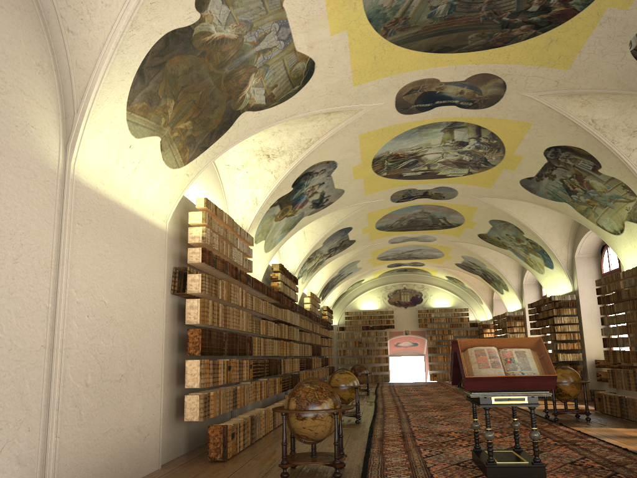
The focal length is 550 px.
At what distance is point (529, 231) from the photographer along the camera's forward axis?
69.0 feet

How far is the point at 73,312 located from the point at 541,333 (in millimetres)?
19880

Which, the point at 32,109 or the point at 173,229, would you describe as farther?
the point at 173,229

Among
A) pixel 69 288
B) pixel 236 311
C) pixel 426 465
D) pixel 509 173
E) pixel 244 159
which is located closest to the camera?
pixel 69 288

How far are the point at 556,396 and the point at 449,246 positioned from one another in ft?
48.3

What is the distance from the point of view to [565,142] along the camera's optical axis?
1374 centimetres

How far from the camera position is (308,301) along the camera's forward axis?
25.8 metres

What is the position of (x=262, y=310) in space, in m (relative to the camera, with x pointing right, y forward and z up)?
(-1.53, 14.97, -1.65)

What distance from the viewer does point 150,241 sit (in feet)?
30.1

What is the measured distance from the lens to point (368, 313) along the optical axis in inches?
1504

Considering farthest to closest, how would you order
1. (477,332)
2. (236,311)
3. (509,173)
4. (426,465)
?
1. (477,332)
2. (509,173)
3. (236,311)
4. (426,465)

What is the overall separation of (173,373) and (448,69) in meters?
8.10

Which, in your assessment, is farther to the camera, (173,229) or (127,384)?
(173,229)

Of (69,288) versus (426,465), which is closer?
(69,288)

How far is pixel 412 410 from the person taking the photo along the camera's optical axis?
17.6 metres

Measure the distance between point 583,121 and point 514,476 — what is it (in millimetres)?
8450

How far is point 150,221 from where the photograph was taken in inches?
364

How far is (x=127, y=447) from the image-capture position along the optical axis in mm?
8033

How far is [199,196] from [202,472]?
5.84m

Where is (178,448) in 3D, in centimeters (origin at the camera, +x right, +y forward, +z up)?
(-260, 1026, -369)

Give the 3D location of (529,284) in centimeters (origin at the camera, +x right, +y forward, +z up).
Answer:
(1088, 2850, -176)

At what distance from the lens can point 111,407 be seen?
7.63 meters

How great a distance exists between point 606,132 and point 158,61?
33.6 feet
